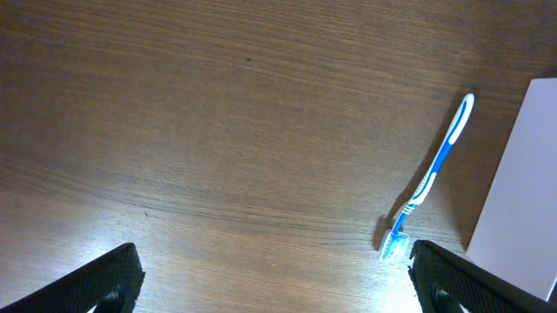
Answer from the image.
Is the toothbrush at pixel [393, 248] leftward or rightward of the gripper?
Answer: Right
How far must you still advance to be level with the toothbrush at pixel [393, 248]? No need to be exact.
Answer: Roughly 16 centimetres
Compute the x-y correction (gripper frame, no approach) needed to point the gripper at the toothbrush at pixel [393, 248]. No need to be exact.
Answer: Right by 12 centimetres and down by 15 centimetres
